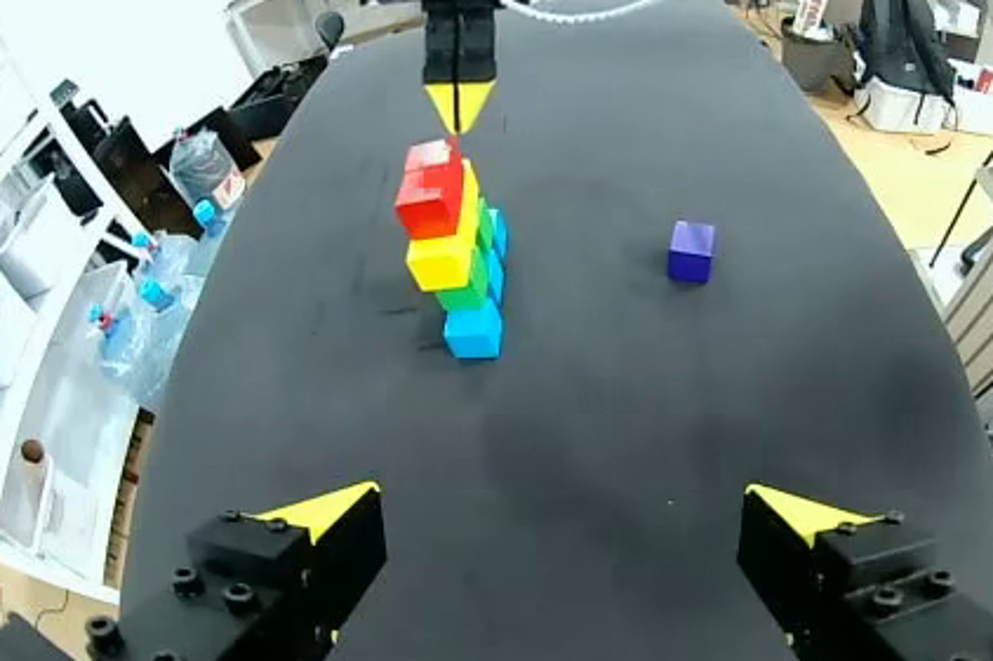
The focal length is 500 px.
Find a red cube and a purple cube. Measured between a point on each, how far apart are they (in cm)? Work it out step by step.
Red cube: pixel (429, 201), depth ≈ 26.6 cm
Purple cube: pixel (690, 255), depth ≈ 33.1 cm
Difference across the image ≈ 16.4 cm
Depth difference = 33.1 - 26.6 = 6.5 cm
Distance = √(difference across the image² + depth difference²) = √(16.4² + 6.5²) = 17.6 cm
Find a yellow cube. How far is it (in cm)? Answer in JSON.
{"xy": [438, 264], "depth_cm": 28.5}
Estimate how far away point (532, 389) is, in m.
0.321
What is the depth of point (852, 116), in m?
1.631
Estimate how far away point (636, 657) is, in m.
0.215
